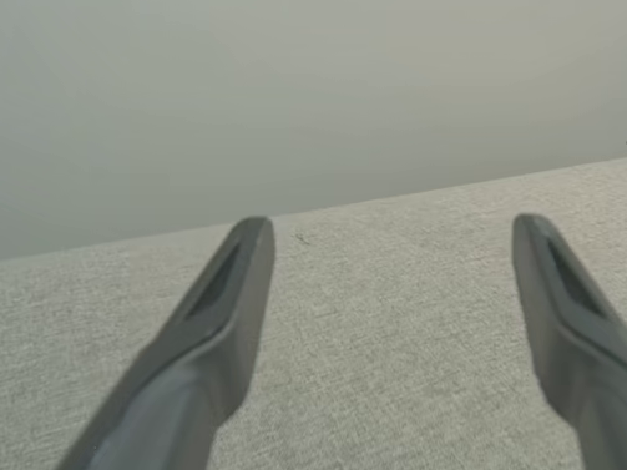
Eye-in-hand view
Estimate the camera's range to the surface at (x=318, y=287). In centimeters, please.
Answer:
27.3 cm
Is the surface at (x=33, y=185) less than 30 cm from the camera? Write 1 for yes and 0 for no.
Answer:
0
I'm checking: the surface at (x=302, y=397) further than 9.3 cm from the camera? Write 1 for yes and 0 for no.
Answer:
1
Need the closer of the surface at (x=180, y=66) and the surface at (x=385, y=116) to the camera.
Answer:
The surface at (x=180, y=66)
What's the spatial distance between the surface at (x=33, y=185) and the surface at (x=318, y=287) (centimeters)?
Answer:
30.7 cm
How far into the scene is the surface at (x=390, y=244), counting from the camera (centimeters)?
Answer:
31.2 cm
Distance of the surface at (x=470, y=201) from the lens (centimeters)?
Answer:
37.9 cm
